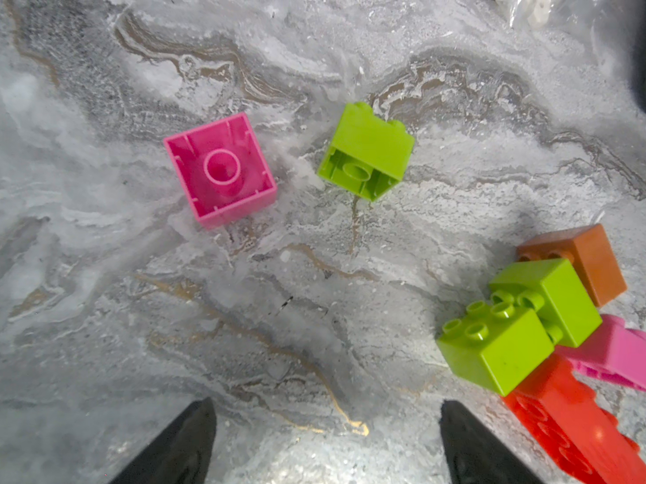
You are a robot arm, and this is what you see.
Working right-to-left across the frame, which of the long red brick at (576, 437) and the lime brick at (367, 152) gets handled last, the long red brick at (576, 437) or the lime brick at (367, 152)? Answer: the lime brick
With pixel rows counted downward from the top edge, which has the smaller row number, the upturned pink brick at (222, 169) or the long red brick at (576, 437)? Answer: the upturned pink brick
If the lime brick at (367, 152) slid into the upturned pink brick at (222, 169), which way would the upturned pink brick at (222, 169) get knocked from the camera's view, left or right? Answer: left
Cropping in from just one edge, from which edge, top or bottom, would the lime brick at (367, 152) survive longer than the long red brick at (576, 437)? Answer: bottom
Going to the long red brick at (576, 437) after the upturned pink brick at (222, 169), would the gripper head left or right? Answer: right
